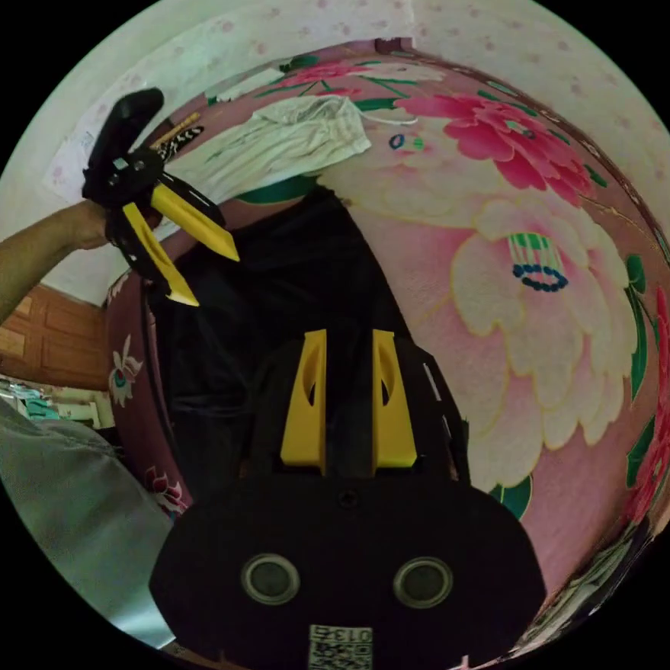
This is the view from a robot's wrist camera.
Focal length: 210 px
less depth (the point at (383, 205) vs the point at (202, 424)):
The point at (202, 424)
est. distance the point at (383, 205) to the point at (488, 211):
6.7 inches
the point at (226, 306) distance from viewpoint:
9.8 inches
